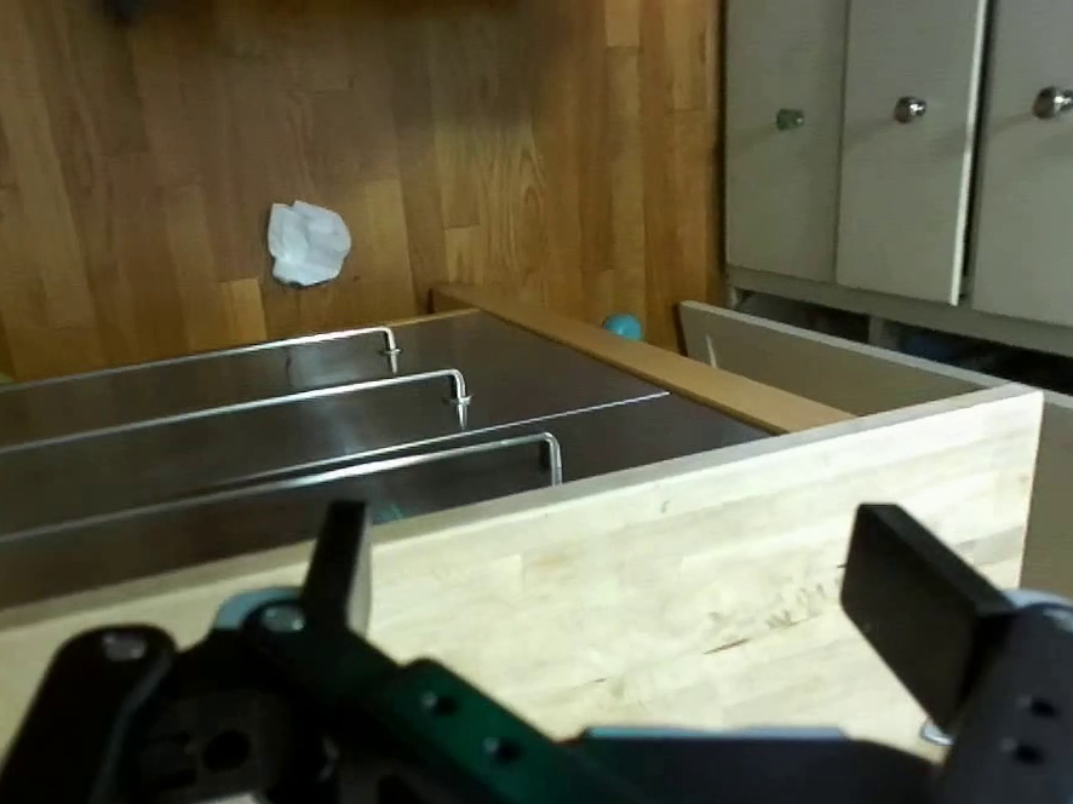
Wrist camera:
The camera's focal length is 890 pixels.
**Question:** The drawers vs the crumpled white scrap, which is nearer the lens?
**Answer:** the drawers

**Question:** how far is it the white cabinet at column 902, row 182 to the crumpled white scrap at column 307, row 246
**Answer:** approximately 75.9 cm

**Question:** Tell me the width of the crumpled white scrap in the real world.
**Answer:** approximately 11.7 cm

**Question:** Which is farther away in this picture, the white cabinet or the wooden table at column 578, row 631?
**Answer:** the white cabinet

